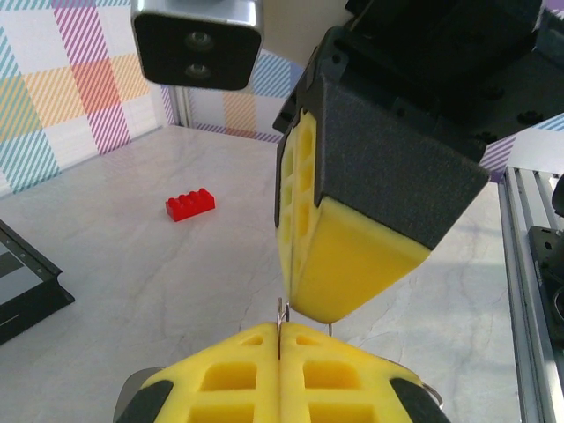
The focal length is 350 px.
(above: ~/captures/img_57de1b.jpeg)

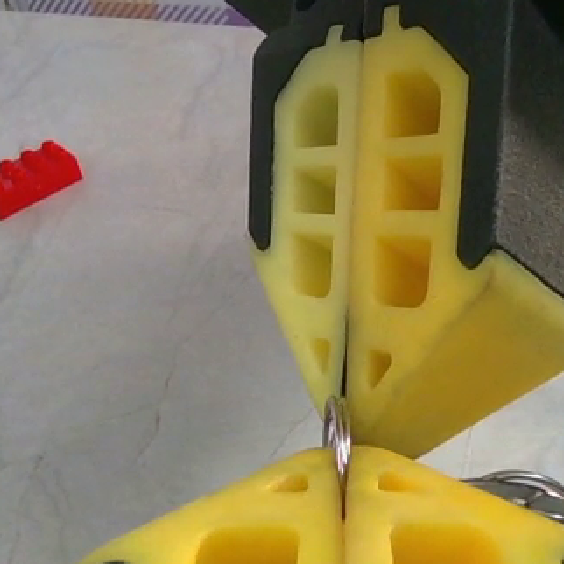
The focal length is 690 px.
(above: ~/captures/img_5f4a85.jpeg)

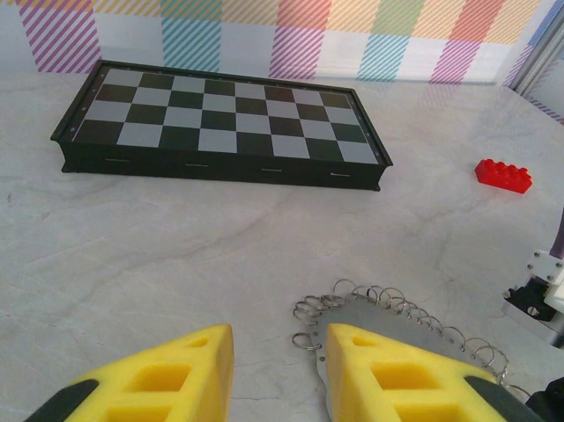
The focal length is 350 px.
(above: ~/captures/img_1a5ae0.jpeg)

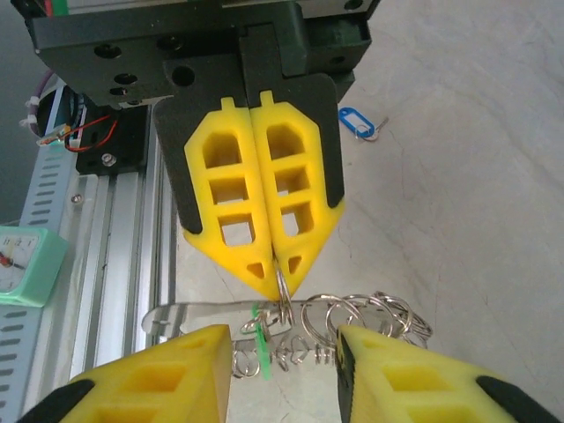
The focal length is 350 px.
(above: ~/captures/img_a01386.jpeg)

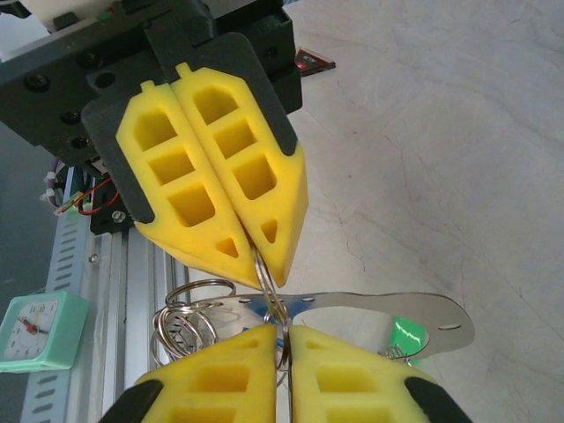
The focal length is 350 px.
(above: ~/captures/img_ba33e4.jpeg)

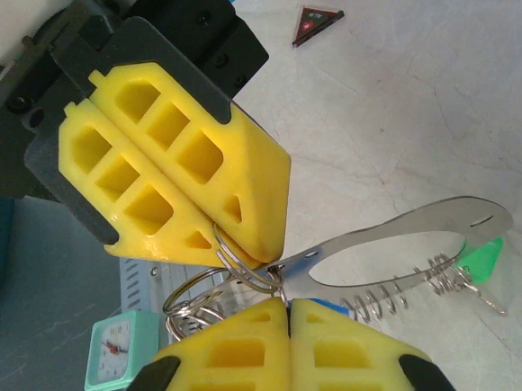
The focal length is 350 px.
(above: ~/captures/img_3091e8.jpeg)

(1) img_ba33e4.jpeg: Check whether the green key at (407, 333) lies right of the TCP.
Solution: yes
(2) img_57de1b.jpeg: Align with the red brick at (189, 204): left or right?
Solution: left
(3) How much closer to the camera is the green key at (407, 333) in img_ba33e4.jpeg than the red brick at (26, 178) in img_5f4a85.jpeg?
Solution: 205 mm
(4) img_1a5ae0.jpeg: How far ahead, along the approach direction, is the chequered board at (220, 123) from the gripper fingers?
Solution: around 332 mm
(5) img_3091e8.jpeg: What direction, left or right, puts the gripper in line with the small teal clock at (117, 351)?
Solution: left
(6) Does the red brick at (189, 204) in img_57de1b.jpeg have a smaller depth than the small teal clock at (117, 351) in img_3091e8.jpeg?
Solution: no
